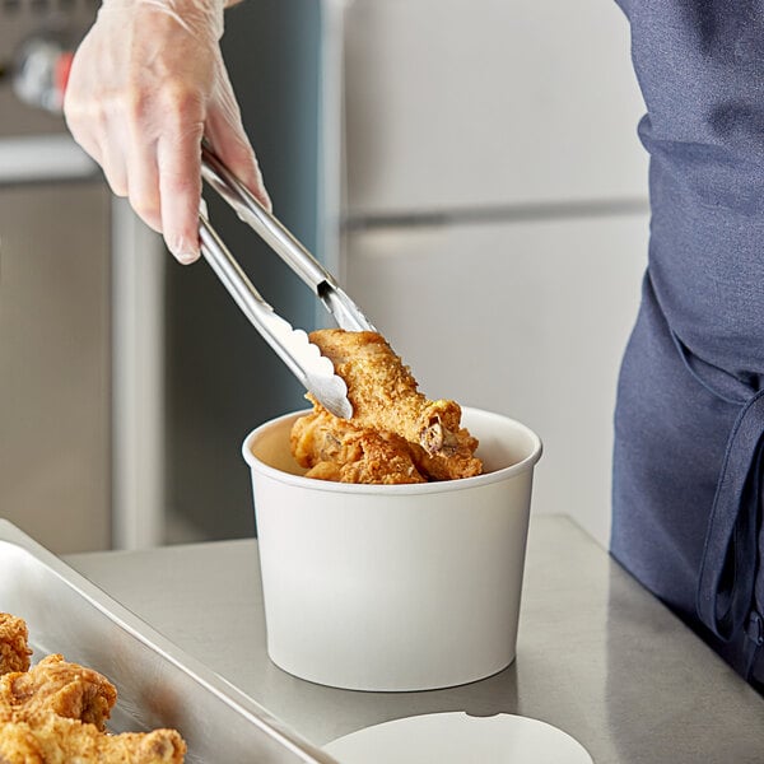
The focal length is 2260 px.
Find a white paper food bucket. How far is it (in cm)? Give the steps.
Position in the image: (392, 565)
Edges: (262, 583), (525, 548)
Size in pixels = sqrt((525 - 262)^2 + (583 - 548)^2) = 265 px
True size: about 15.6 cm
Distance from the camera = focal length * true size / size in pixels = 2260 * 15.6 / 265 = 133.0 cm
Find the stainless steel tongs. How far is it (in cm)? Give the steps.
Position in the image: (260, 307)
Edges: (201, 149), (352, 414)
Size in pixels = sqrt((352 - 201)^2 + (414 - 149)^2) = 305 px
True size: about 18.7 cm
Distance from the camera = focal length * true size / size in pixels = 2260 * 18.7 / 305 = 138.6 cm
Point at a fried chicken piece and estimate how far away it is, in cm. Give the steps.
Position in the image: (381, 420)
Edges: (312, 341), (470, 476)
Size in pixels = sqrt((470 - 312)^2 + (476 - 341)^2) = 208 px
True size: about 12.4 cm
Distance from the camera = focal length * true size / size in pixels = 2260 * 12.4 / 208 = 134.7 cm
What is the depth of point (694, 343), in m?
1.53
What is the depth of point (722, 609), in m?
1.49
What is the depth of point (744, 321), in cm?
146.2
